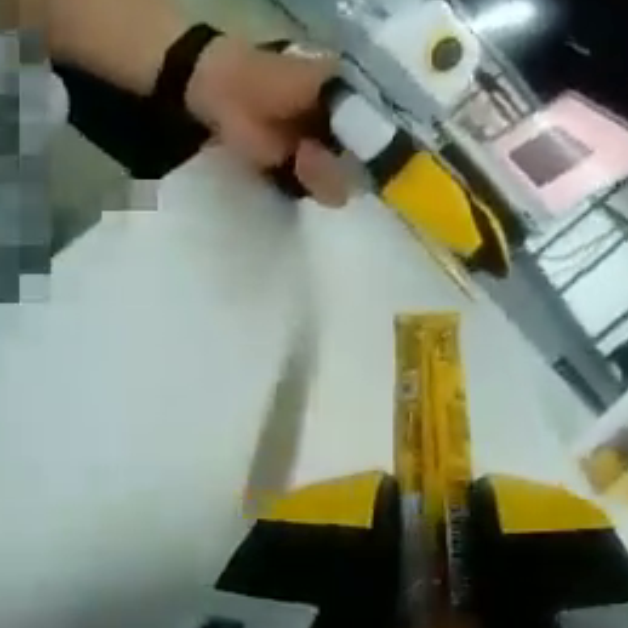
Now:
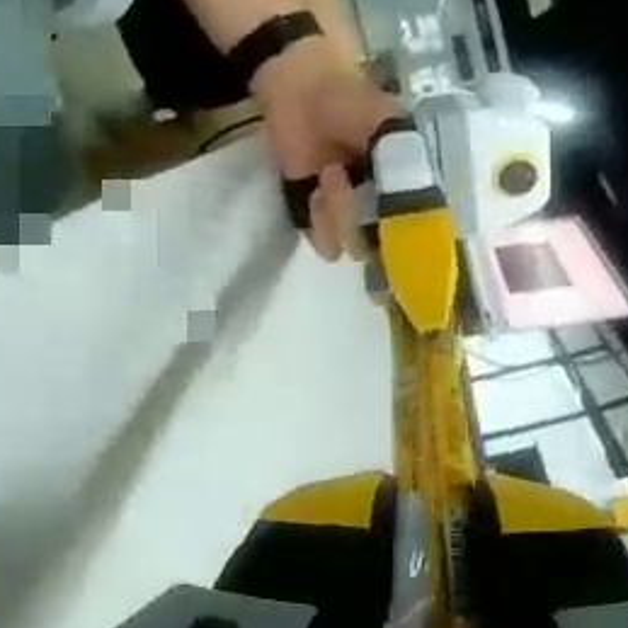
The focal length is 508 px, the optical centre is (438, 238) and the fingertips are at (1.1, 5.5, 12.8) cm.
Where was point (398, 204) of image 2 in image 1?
[385, 167]
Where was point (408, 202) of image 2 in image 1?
[391, 160]
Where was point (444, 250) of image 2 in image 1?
[445, 185]
